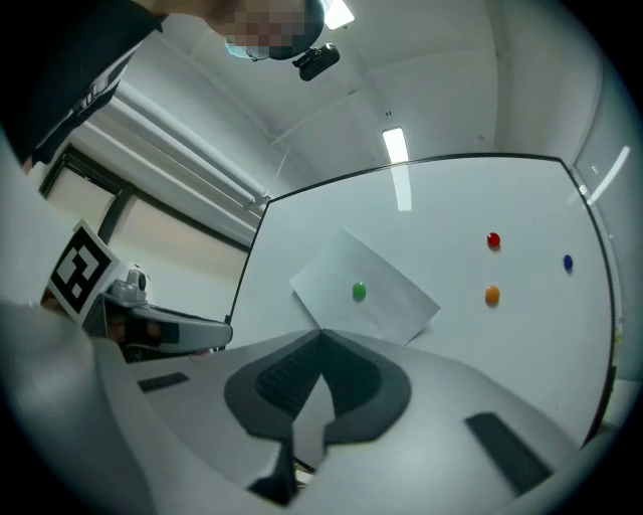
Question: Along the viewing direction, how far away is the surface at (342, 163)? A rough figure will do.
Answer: Approximately 2.2 m.

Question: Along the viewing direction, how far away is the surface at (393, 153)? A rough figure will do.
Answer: Approximately 1.5 m.

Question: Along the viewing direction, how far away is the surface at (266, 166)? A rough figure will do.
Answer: Approximately 1.9 m.

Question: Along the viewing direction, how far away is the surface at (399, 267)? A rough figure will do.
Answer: Approximately 0.3 m.

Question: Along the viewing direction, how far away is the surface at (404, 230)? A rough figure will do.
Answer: Approximately 0.3 m.

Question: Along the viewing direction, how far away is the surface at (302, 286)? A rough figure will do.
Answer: Approximately 0.4 m.

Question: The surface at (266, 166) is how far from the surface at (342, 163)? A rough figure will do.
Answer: Approximately 1.2 m.

